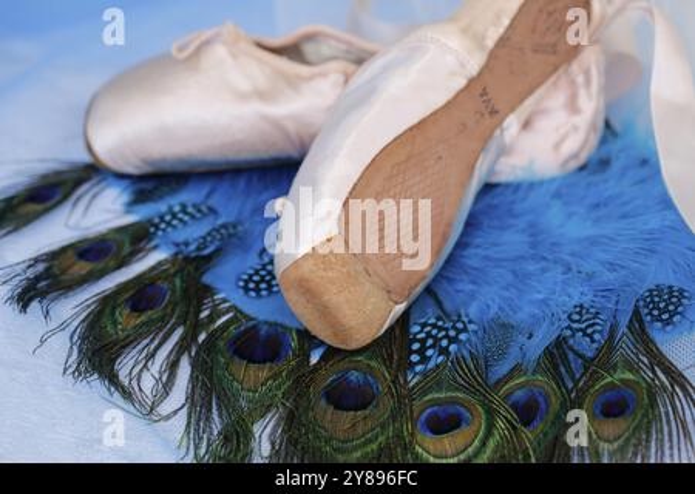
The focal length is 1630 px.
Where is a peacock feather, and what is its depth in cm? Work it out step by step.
Location: (147, 323)
Opposite edges: (101, 380), (230, 224)
Apparent size = √((230 − 101)² + (380 − 224)²) = 202 px
Actual size ≈ 9.5 cm
Distance = focal length × actual size ÷ apparent size = 1630 × 9.5 ÷ 202 = 76.7 cm
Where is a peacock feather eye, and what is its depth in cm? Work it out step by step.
Location: (349, 402)
Opposite edges: (329, 433), (371, 368)
Apparent size = √((371 − 329)² + (433 − 368)²) = 77 px
Actual size ≈ 3.4 cm
Distance = focal length × actual size ÷ apparent size = 1630 × 3.4 ÷ 77 = 72.0 cm
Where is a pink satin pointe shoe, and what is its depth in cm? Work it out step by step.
Location: (221, 102)
Opposite edges: (85, 136), (376, 50)
Apparent size = √((376 − 85)² + (136 − 50)²) = 303 px
Actual size ≈ 16.1 cm
Distance = focal length × actual size ÷ apparent size = 1630 × 16.1 ÷ 303 = 86.6 cm
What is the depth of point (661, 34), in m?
0.835
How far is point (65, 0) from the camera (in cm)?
103.9
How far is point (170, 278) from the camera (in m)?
0.799
